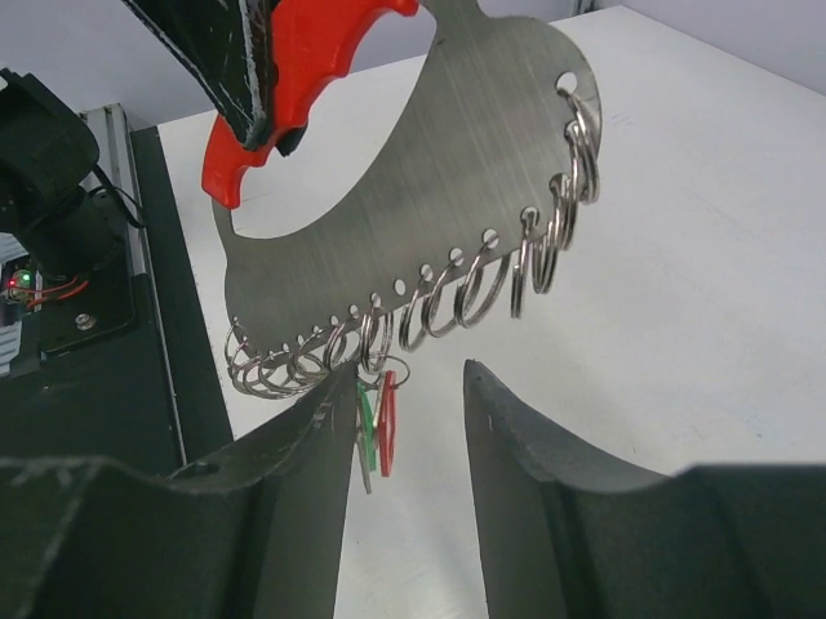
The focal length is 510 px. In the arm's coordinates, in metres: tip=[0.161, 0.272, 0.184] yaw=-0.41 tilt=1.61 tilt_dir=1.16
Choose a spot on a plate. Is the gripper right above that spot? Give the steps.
Plate: pixel (413, 181)
Going straight down, the gripper lands at: (409, 375)
Gap right in the picture: about 0.005 m
Gap up in the picture: about 0.017 m
Picture right, in the arm's axes = (cos(yaw), sin(yaw)) = (cos(-0.41), sin(-0.41)) = (0.917, -0.399)
Picture up, in the arm's axes = (-sin(yaw), cos(yaw)) = (0.399, 0.917)
Move = gap right * picture right + gap up * picture up = 0.005 * (0.917, -0.399) + 0.017 * (0.399, 0.917) = (0.011, 0.014) m
New position = tip + move = (0.161, 0.272) + (0.011, 0.014) = (0.172, 0.286) m
Length of the move = sqrt(0.011^2 + 0.014^2) = 0.018 m
Lined up (within 0.02 m)? 0.018 < 0.02, so yes
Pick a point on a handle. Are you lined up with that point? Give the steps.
Handle: pixel (303, 65)
Going straight down, the gripper lands at: (409, 375)
Gap right in the picture: about -0.024 m
Gap up in the picture: about 0.052 m
Picture right, in the arm's axes = (cos(yaw), sin(yaw)) = (cos(-0.41), sin(-0.41)) = (0.917, -0.399)
Picture up, in the arm's axes = (-sin(yaw), cos(yaw)) = (0.399, 0.917)
Move = gap right * picture right + gap up * picture up = -0.024 * (0.917, -0.399) + 0.052 * (0.399, 0.917) = (-0.001, 0.057) m
New position = tip + move = (0.161, 0.272) + (-0.001, 0.057) = (0.160, 0.329) m
Length of the move = sqrt((-0.001)^2 + 0.057^2) = 0.057 m
Lined up (within 0.02 m)? 0.057 >= 0.02, so no
